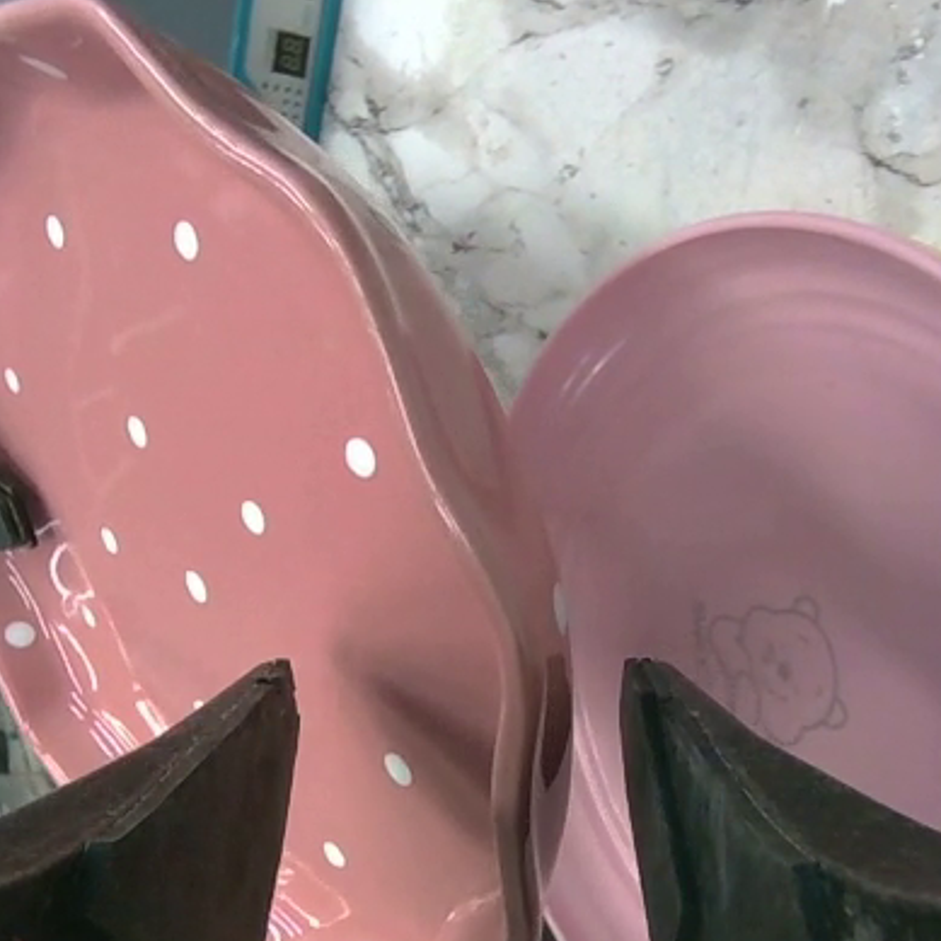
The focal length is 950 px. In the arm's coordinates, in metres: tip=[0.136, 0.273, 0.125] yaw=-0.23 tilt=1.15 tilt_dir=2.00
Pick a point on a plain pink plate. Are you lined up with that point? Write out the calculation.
Plain pink plate: at (840, 492)
Going straight down, the gripper lands at: (463, 682)
Error right in the image ≈ -0.001 m
Error up in the image ≈ 0.029 m
Image right, in the arm's axes = (cos(yaw), sin(yaw)) = (cos(-0.23), sin(-0.23)) = (0.974, -0.228)
Image up, in the arm's axes = (-sin(yaw), cos(yaw)) = (0.228, 0.974)
Move = error right * image right + error up * image up = -0.001 * (0.974, -0.228) + 0.029 * (0.228, 0.974) = (0.006, 0.028) m
Goal = tip + move = (0.136, 0.273) + (0.006, 0.028) = (0.142, 0.301) m
Length of the move = sqrt(0.006^2 + 0.028^2) = 0.029 m
Lined up (within 0.02 m)? 0.029 >= 0.02, so no
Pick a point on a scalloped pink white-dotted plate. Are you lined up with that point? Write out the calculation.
Scalloped pink white-dotted plate: at (136, 291)
Going straight down, the gripper lands at: (463, 682)
Error right in the image ≈ -0.046 m
Error up in the image ≈ 0.065 m
Image right, in the arm's axes = (cos(yaw), sin(yaw)) = (cos(-0.23), sin(-0.23)) = (0.974, -0.228)
Image up, in the arm's axes = (-sin(yaw), cos(yaw)) = (0.228, 0.974)
Move = error right * image right + error up * image up = -0.046 * (0.974, -0.228) + 0.065 * (0.228, 0.974) = (-0.030, 0.074) m
Goal = tip + move = (0.136, 0.273) + (-0.030, 0.074) = (0.106, 0.347) m
Length of the move = sqrt((-0.030)^2 + 0.074^2) = 0.080 m
Lined up (within 0.02 m)? 0.080 >= 0.02, so no
